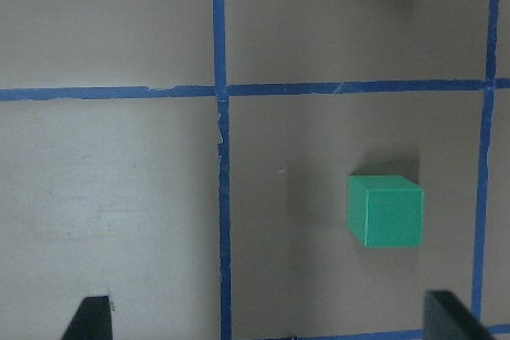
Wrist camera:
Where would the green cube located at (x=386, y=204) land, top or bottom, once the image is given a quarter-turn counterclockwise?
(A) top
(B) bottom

A

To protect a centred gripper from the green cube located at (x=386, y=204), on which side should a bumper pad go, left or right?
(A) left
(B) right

B

